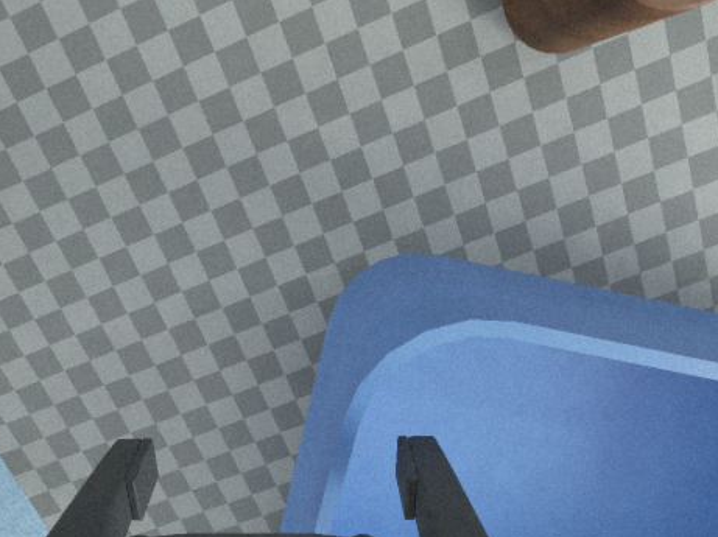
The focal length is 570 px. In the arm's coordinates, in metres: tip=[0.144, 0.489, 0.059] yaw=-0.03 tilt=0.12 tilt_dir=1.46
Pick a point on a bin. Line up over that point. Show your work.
Bin: pixel (580, 477)
Spot straight below the gripper: (284, 357)
Error right in the picture: about 0.114 m
Error up in the picture: about -0.050 m
Picture right, in the arm's axes = (cos(yaw), sin(yaw)) = (cos(-0.03), sin(-0.03)) = (1.000, -0.030)
Picture up, in the arm's axes = (-sin(yaw), cos(yaw)) = (0.030, 1.000)
Move = error right * picture right + error up * picture up = 0.114 * (1.000, -0.030) + (-0.050) * (0.030, 1.000) = (0.113, -0.053) m
New position = tip + move = (0.144, 0.489) + (0.113, -0.053) = (0.257, 0.436) m
Distance to move = sqrt(0.113^2 + (-0.053)^2) = 0.125 m
Already lined up (within 0.02 m)? 0.125 >= 0.02, so no
